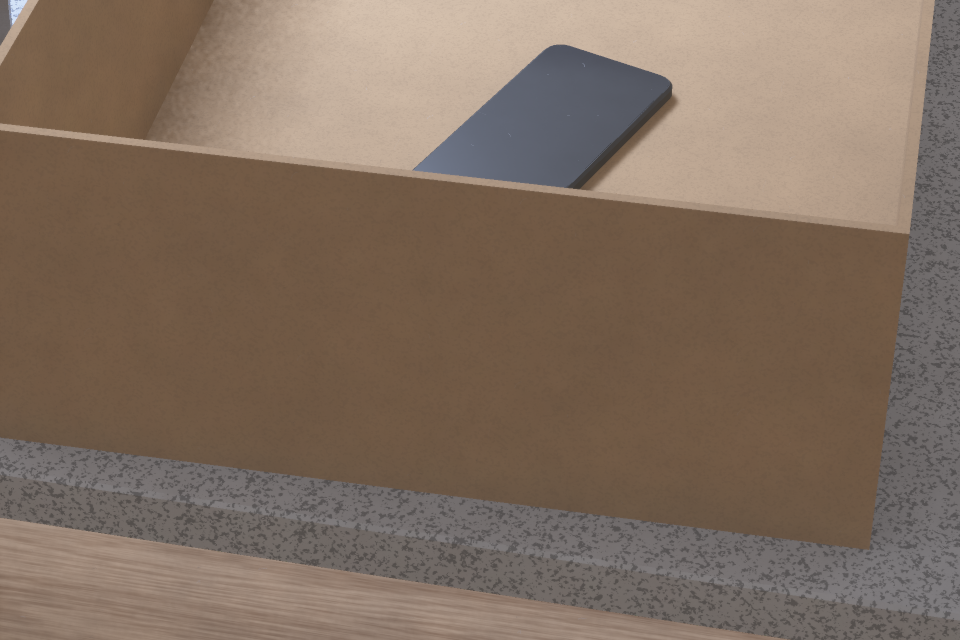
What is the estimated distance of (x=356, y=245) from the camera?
47.45 inches

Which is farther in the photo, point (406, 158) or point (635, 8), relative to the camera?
point (635, 8)

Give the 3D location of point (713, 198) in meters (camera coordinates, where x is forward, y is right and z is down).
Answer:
(1.461, 0.119, -0.062)

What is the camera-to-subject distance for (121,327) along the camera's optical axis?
1256 mm

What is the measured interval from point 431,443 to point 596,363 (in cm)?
9.1

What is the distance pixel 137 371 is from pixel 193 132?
26.3cm

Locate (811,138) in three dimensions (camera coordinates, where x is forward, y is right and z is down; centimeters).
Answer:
(150.6, 17.4, -9.5)

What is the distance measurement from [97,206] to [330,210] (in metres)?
0.102

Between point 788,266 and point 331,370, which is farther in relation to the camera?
point 331,370

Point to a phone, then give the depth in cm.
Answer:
(553, 121), 150.1 cm

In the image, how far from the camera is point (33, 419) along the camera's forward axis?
1298 mm

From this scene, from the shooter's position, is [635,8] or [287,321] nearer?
[287,321]

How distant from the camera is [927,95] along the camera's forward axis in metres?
1.546

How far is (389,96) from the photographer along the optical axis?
1.533m

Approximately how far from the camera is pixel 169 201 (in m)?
1.209

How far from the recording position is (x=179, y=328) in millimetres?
1250

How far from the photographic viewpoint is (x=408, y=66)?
1.557m

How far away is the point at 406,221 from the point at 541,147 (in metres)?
0.299
